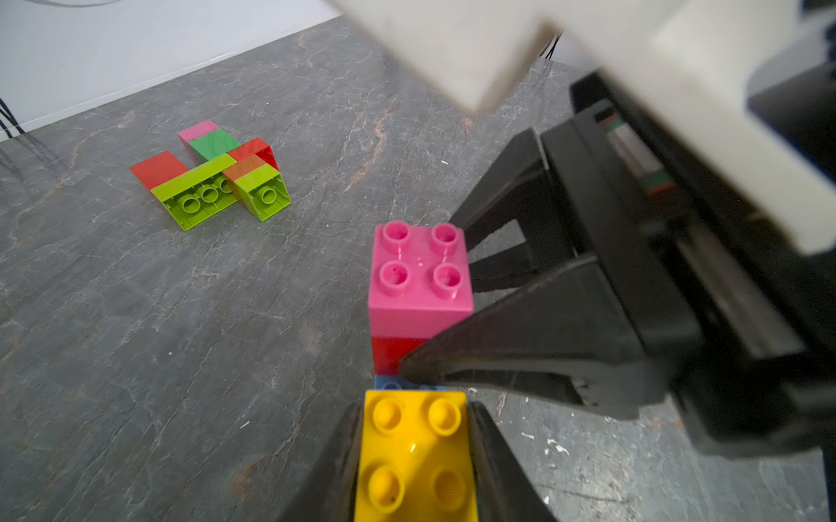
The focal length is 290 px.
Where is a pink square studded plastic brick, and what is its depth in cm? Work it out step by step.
Pixel: (418, 276)
Endpoints: (420, 338), (422, 227)
Apparent span = √((422 − 420)² + (338 − 227)²) = 111 px
Physical span ≈ 3.6 cm
Distance = focal length × physical span ÷ apparent span = 290 × 3.6 ÷ 111 = 9.4 cm
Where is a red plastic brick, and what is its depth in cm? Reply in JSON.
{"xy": [392, 355], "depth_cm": 11.1}
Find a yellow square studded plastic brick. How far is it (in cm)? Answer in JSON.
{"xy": [413, 451], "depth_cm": 8.4}
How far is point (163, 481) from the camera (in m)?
0.154
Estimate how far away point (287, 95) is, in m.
0.386
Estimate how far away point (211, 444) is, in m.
0.164
